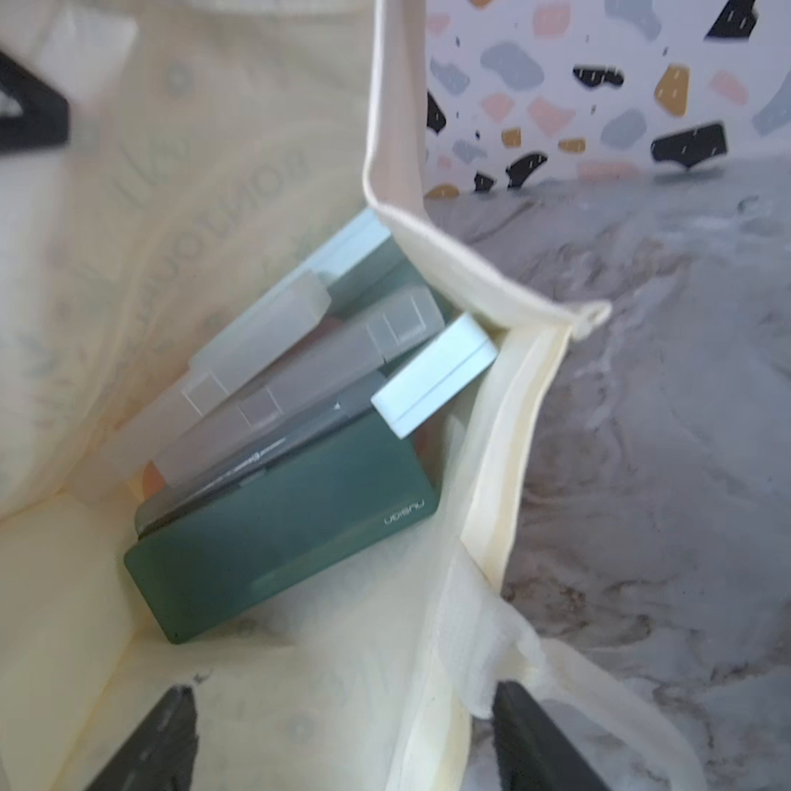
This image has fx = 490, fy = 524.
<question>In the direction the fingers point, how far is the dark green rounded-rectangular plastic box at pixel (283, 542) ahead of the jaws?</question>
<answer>16.3 centimetres</answer>
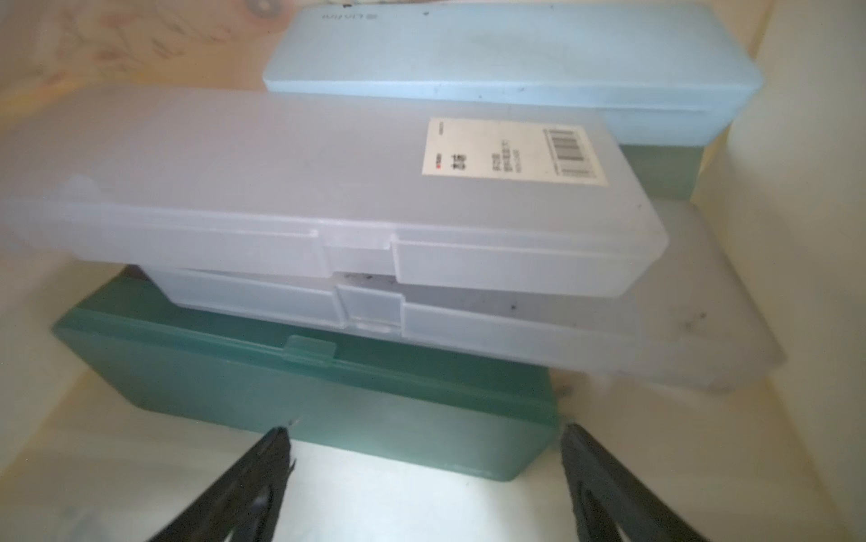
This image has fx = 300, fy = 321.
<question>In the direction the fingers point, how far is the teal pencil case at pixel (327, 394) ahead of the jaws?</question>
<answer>2.6 centimetres</answer>
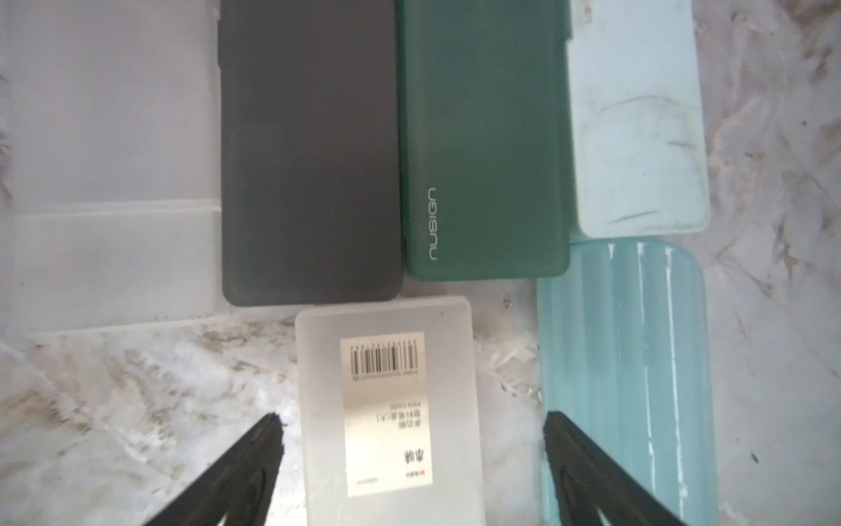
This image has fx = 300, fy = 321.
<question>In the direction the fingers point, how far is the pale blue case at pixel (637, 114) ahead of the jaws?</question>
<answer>7.9 centimetres</answer>
